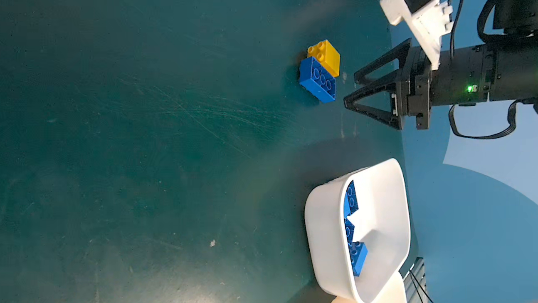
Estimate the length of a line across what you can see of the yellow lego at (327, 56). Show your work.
Real size ≈ 4.4 cm
Opposite edges: (314, 45), (339, 66)
Size in pixels = √((339 - 314)² + (66 - 45)²) = 33 px
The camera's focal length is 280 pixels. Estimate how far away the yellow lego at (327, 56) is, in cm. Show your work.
Depth = focal length · real size / size in pixels = 280 · 4.4 / 33 = 37.3 cm
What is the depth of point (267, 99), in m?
0.331
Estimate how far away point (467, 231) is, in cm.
71.6
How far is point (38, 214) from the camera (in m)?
0.170
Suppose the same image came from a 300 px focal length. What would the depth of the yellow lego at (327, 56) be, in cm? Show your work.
Depth = focal length · real size / size in pixels = 300 · 4.4 / 33 = 40.0 cm
